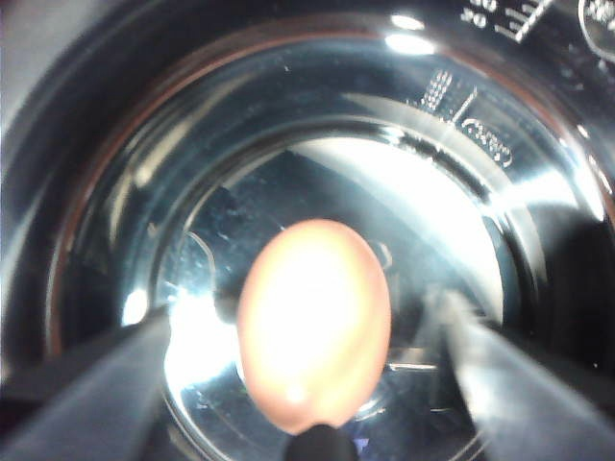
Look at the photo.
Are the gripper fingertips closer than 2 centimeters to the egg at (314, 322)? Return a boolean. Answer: false
